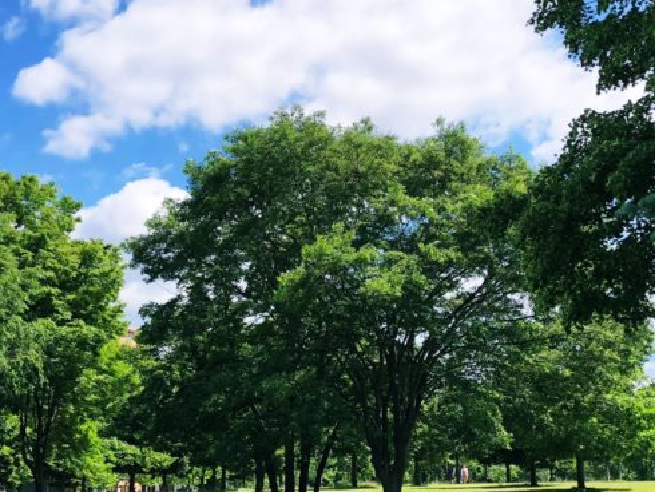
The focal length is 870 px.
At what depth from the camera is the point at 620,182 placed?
13214mm

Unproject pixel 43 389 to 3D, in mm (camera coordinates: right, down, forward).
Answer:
(-13818, 6972, 42111)

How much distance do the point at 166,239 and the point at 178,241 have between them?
34.8 inches

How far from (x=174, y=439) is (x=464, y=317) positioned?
14452 millimetres

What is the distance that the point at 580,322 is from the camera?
17.2 meters

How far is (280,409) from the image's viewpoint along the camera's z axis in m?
35.0

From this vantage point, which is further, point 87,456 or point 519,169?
point 87,456

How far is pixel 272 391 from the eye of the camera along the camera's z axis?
3305cm

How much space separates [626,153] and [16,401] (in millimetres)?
34624

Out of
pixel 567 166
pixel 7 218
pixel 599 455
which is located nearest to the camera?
pixel 567 166

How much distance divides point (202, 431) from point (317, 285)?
32.6ft

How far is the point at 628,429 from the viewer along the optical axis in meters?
46.4

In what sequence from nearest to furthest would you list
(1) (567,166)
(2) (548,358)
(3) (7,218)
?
(1) (567,166)
(2) (548,358)
(3) (7,218)

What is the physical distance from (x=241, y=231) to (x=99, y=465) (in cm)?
2503

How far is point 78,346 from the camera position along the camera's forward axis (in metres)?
40.9

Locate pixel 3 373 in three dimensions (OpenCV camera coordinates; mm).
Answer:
(-12887, 5064, 34344)

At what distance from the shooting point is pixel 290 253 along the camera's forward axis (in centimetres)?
3845

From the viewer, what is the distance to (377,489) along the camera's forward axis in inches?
2362

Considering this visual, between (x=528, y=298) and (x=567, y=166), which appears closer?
(x=567, y=166)

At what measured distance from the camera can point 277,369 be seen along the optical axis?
3492 cm

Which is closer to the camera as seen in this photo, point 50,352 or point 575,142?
point 575,142

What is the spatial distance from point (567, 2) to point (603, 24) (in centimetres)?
184

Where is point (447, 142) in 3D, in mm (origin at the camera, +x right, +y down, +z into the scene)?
(5165, -4511, 38119)
